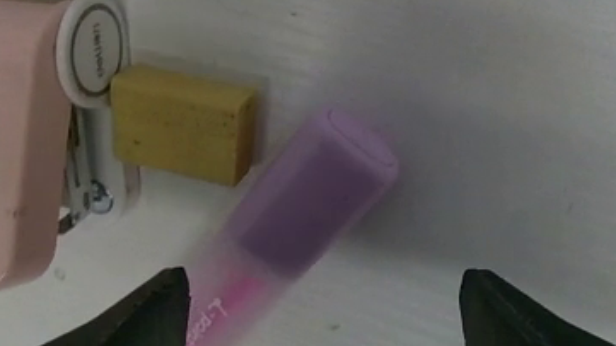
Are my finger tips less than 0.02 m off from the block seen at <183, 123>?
No.

